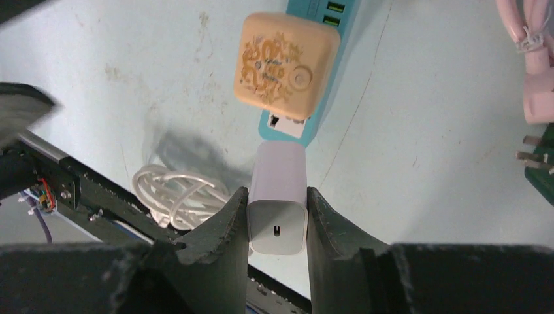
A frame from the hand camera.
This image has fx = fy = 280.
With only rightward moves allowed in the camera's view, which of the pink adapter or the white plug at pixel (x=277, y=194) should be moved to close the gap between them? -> the white plug
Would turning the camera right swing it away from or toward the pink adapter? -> toward
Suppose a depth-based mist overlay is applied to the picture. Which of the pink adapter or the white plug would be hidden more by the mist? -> the pink adapter
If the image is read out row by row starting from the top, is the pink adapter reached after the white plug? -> no
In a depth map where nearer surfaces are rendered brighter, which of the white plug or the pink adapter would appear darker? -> the pink adapter
